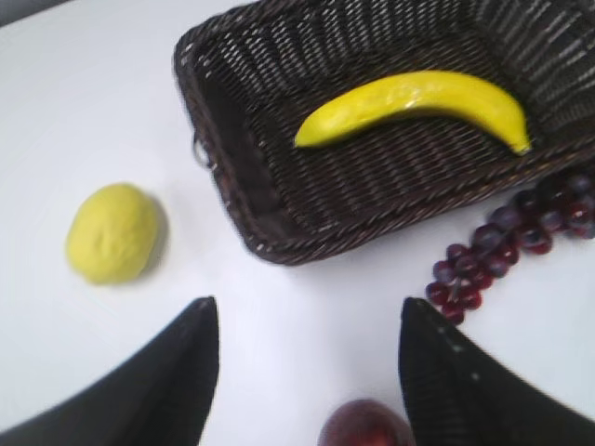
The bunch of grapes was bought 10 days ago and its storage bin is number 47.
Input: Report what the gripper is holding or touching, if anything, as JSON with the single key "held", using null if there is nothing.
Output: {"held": null}
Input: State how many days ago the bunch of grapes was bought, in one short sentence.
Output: The bunch of grapes was bought 10 days ago.
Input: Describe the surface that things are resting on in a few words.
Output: A plain white surface
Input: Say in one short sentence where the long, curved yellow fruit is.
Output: The long, curved yellow fruit is in the dark woven basket.
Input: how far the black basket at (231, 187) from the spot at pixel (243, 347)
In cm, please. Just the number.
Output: 13.9
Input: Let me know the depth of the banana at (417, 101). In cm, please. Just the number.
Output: 37.5
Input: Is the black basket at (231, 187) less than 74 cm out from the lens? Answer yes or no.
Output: yes
